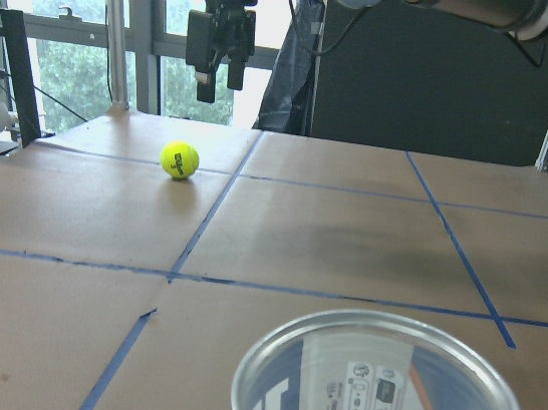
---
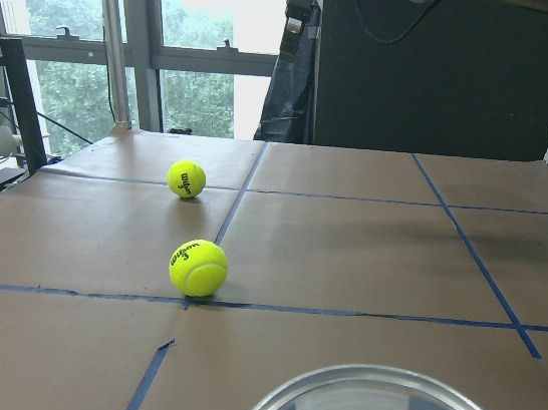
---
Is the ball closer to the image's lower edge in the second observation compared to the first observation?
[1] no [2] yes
[2] yes
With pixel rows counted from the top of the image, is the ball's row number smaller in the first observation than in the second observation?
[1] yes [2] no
[1] yes
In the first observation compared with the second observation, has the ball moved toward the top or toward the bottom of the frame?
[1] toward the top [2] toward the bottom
[1] toward the top
